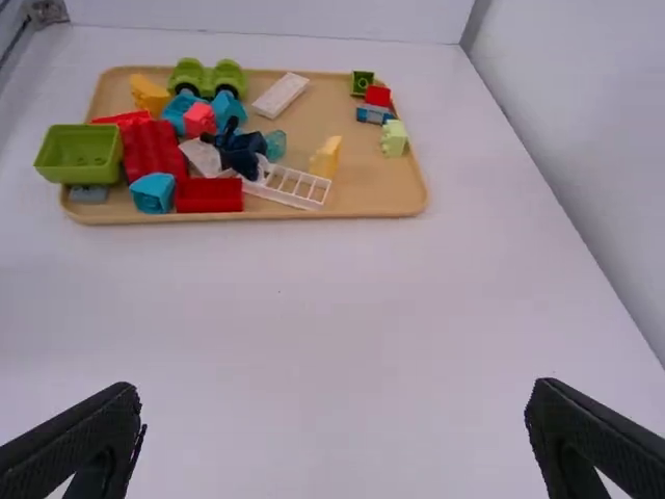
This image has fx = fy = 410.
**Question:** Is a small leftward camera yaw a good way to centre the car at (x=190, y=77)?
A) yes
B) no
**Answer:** A) yes

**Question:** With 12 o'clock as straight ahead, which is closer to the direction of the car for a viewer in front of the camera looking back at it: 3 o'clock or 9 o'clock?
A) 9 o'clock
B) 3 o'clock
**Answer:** B) 3 o'clock

